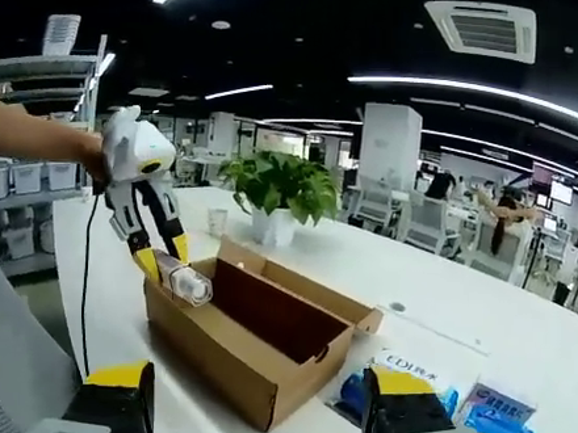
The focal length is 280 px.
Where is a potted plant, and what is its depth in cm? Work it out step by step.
Pixel: (288, 189)
Edges: (262, 151), (302, 223)
Span in the image = √((302 − 262)² + (223 − 151)²) = 82 px
Actual span ≈ 24.3 cm
Distance = focal length × actual span / span in the image = 280 × 24.3 / 82 = 83.0 cm
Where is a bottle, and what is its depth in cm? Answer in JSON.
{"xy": [180, 278], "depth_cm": 28.4}
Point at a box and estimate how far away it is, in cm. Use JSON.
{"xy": [269, 340], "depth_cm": 43.3}
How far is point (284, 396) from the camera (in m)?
0.257
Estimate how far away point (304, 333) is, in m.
0.393
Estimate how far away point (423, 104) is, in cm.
441.5
